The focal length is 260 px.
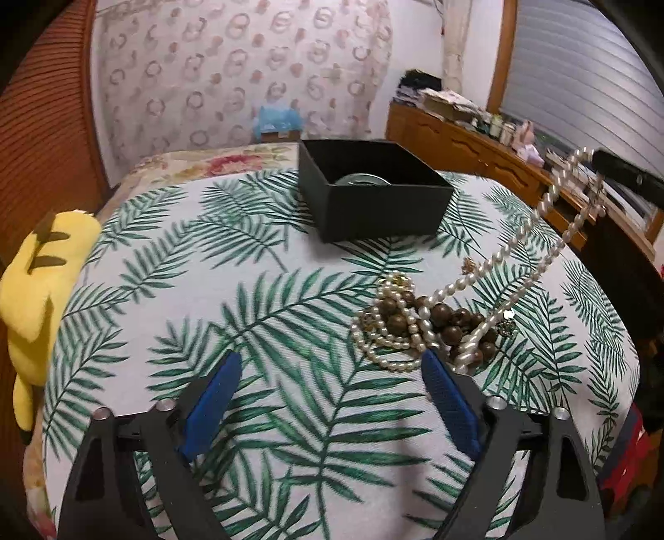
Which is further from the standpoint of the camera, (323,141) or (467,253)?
(323,141)

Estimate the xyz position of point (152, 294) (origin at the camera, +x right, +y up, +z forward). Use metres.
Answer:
(-0.141, -0.009, 0.166)

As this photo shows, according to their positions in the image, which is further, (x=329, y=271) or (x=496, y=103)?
(x=496, y=103)

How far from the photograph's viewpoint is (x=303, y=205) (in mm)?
264

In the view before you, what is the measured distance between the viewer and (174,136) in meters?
1.461

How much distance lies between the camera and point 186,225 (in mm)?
227

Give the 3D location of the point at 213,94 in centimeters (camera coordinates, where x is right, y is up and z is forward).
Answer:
(-87.1, 139.5, 135.5)

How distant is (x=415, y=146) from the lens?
173.6 centimetres

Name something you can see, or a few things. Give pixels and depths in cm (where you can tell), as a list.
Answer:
- open black box (374, 200): 20.0 cm
- pearl strand (557, 246)

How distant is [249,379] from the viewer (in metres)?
0.136

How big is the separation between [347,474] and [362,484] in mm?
10

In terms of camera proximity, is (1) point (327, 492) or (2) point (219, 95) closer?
(1) point (327, 492)

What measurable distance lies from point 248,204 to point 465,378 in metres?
0.256

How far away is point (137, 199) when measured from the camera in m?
0.261

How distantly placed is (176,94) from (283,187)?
75.25 inches

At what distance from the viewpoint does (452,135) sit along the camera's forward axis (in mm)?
1361

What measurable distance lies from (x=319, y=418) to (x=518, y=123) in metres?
2.142

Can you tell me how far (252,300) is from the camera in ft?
0.571
